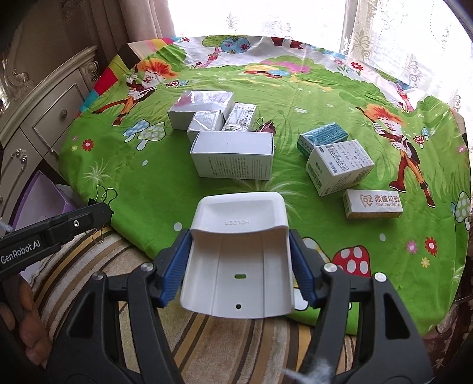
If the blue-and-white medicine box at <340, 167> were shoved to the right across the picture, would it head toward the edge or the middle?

the edge

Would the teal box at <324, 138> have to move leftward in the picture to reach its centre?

yes

